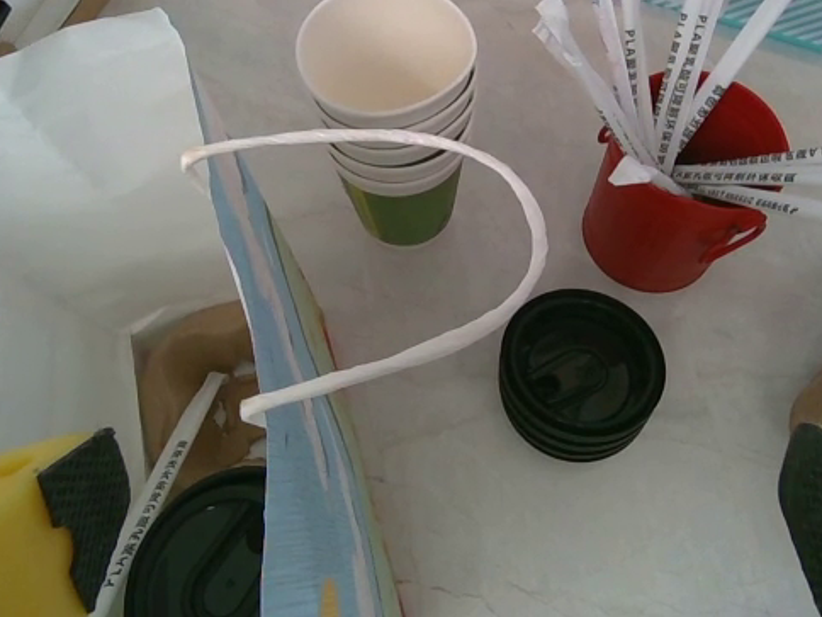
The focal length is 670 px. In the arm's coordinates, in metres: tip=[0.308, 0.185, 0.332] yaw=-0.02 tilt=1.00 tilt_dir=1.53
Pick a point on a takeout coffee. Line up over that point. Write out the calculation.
Takeout coffee: at (199, 554)
Where the gripper would land: (442, 572)
Error right in the picture ≈ -0.096 m
Error up in the picture ≈ 0.001 m
Picture right, in the arm's axes = (cos(yaw), sin(yaw)) = (cos(-0.02), sin(-0.02)) = (1.000, -0.020)
Picture up, in the arm's axes = (-sin(yaw), cos(yaw)) = (0.020, 1.000)
Move = error right · picture right + error up · picture up = -0.096 · (1.000, -0.020) + 0.001 · (0.020, 1.000) = (-0.096, 0.003) m
Goal = tip + move = (0.308, 0.185) + (-0.096, 0.003) = (0.212, 0.188) m
Length of the move = √((-0.096)² + 0.003²) = 0.096 m
Lined up already (within 0.02 m)? 0.096 ≥ 0.02, so no
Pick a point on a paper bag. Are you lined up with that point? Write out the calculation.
Paper bag: at (60, 194)
Where the gripper would land: (442, 572)
Error right in the picture ≈ -0.148 m
Error up in the picture ≈ 0.122 m
Picture right, in the arm's axes = (cos(yaw), sin(yaw)) = (cos(-0.02), sin(-0.02)) = (1.000, -0.020)
Picture up, in the arm's axes = (-sin(yaw), cos(yaw)) = (0.020, 1.000)
Move = error right · picture right + error up · picture up = -0.148 · (1.000, -0.020) + 0.122 · (0.020, 1.000) = (-0.146, 0.125) m
Goal = tip + move = (0.308, 0.185) + (-0.146, 0.125) = (0.162, 0.310) m
Length of the move = √((-0.146)² + 0.125²) = 0.192 m
Lined up (within 0.02 m)? 0.192 ≥ 0.02, so no
